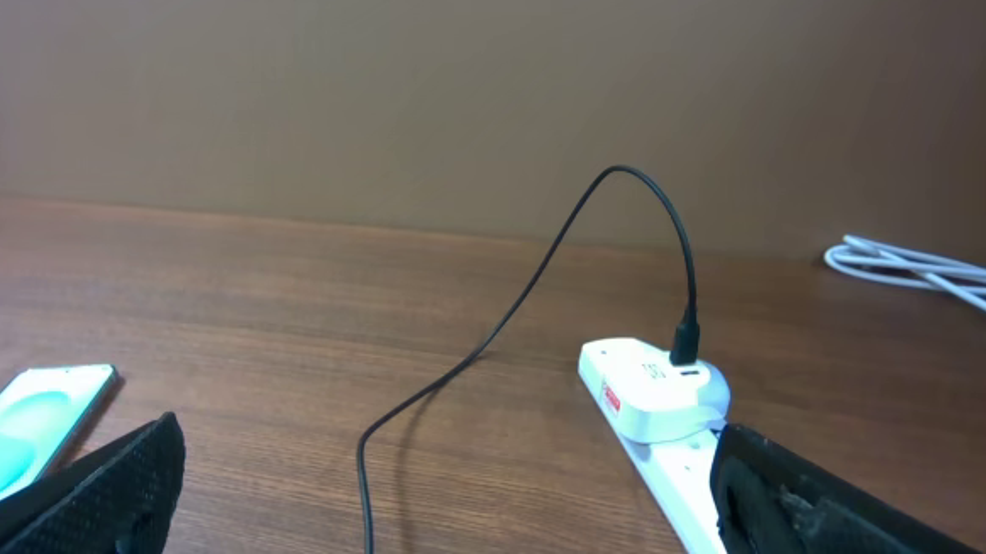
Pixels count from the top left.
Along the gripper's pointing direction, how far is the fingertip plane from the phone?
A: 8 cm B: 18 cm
B
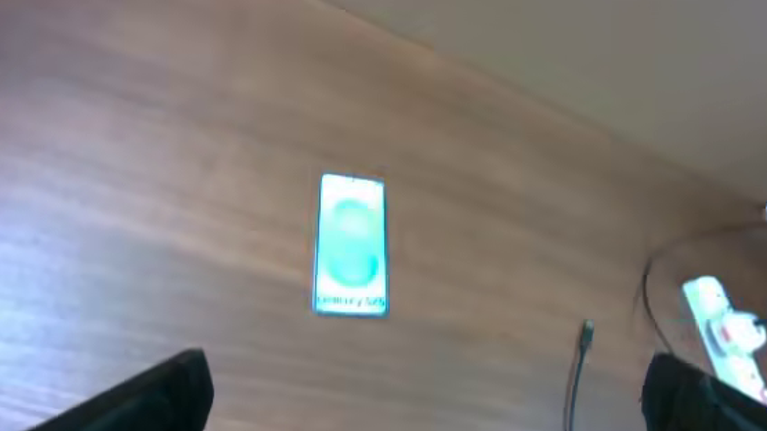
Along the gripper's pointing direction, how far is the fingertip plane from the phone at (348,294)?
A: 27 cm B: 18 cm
A
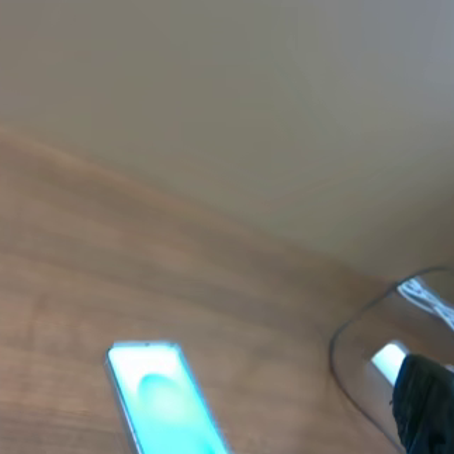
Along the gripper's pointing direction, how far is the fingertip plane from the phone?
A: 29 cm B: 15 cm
B
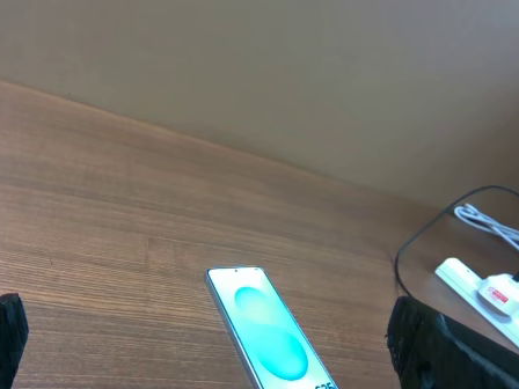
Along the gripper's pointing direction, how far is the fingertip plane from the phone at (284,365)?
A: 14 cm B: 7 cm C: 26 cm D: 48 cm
A
